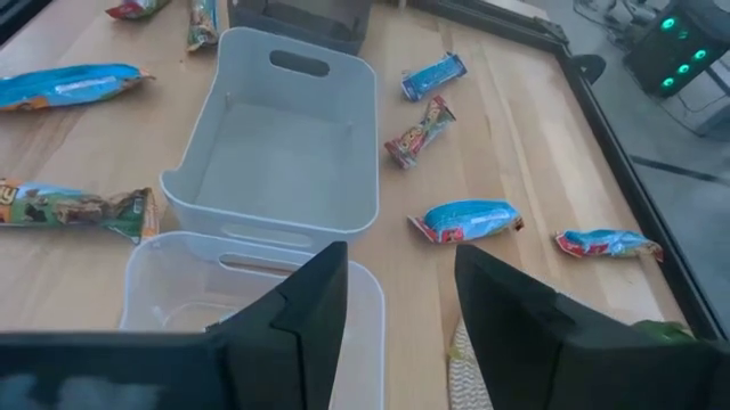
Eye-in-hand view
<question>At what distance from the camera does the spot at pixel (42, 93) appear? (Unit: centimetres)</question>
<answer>29.3 centimetres.</answer>
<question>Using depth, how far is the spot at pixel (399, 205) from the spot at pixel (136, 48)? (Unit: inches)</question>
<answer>12.5 inches.</answer>
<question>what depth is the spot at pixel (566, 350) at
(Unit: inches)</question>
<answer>2.3 inches.</answer>
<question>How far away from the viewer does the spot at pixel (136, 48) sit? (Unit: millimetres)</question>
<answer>383 millimetres.</answer>
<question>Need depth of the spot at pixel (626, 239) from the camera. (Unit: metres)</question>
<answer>0.402 metres.</answer>
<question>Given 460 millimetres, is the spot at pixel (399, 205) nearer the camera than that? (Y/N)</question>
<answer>Y.</answer>
